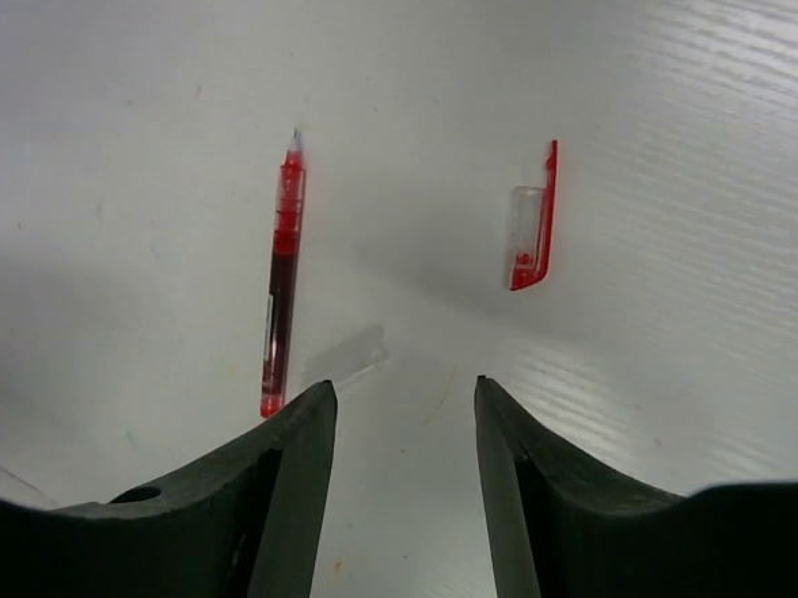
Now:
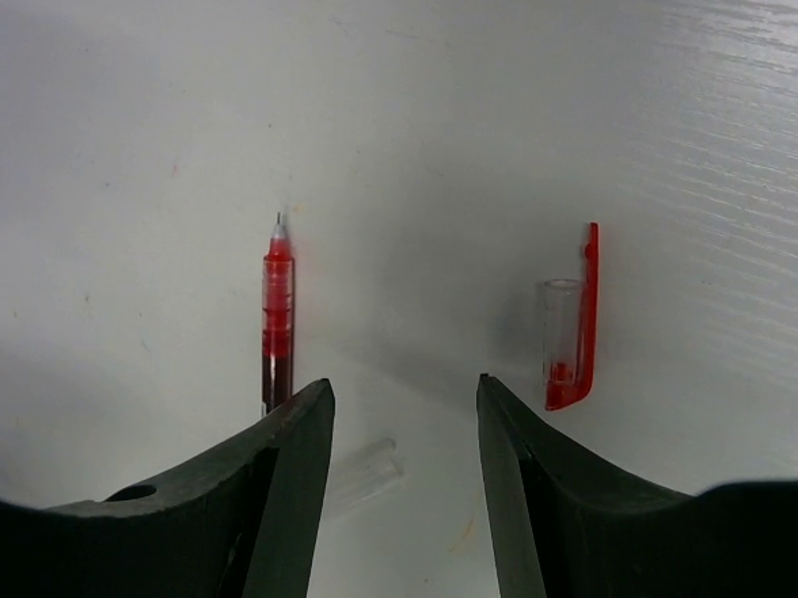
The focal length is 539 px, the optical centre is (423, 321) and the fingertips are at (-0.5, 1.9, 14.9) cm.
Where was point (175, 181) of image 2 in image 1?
[197, 100]
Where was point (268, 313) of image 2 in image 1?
[280, 215]
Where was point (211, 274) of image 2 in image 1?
[227, 183]
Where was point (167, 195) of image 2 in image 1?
[189, 113]
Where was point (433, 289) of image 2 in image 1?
[425, 196]
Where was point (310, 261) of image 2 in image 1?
[319, 172]
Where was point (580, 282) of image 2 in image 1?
[542, 189]
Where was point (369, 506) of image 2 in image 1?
[359, 385]
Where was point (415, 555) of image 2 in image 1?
[396, 427]
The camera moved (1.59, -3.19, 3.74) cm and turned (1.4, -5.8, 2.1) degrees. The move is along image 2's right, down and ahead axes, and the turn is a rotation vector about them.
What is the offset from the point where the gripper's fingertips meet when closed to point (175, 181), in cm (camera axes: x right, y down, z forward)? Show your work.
Match in image 1: (197, 100)
Lens distortion: small
With the camera's turn undone = (197, 100) rotated by (-1.4, 5.8, -2.1) degrees = (253, 130)
Disparity in x = 253 - 175 = 78 px
Pixels from centre = 253 - 423 = -170 px
Depth = (focal length × move right - pixels from centre × move ahead) / disparity = (539 × 1.59 - (-170) × 3.74) / 78 = (857.01 - (-635.8)) / 78 = 1492.81 / 78 = 19.1 cm
Right of the camera = (x - centre x) × depth / focal length = (175 - 423) × 19.1 / 539 = -8.8 cm
Down from the camera = (y - centre y) × depth / focal length = (181 - 321) × 19.1 / 539 = -5.0 cm
Offset = (right, down, depth) - fingertips = (-8.8, -5.0, 19.1) - (-0.5, 1.9, 14.9) = (-8.3, -6.9, 4.2) cm
Between the fingers? no
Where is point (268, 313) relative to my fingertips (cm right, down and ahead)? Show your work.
Match in image 1: (280, 215)
Lens distortion: small
With the camera's turn undone = (280, 215) rotated by (-1.4, 5.8, -2.1) degrees = (334, 235)
Disparity in y = 235 - 313 = -78 px
Pixels from centre = 235 - 321 = -86 px
Depth = (focal length × move down - pixels from centre × move ahead) / disparity = (539 × (-3.19) - (-86) × 3.74) / (-78) = (-1719.41 - (-321.64)) / (-78) = -1397.77 / (-78) = 17.9 cm
Right of the camera = (x - centre x) × depth / focal length = (268 - 423) × 17.9 / 539 = -5.1 cm
Down from the camera = (y - centre y) × depth / focal length = (313 - 321) × 17.9 / 539 = -0.3 cm
Offset = (right, down, depth) - fingertips = (-5.1, -0.3, 17.9) - (-0.5, 1.9, 14.9) = (-4.6, -2.2, 3.0) cm
Between the fingers? no
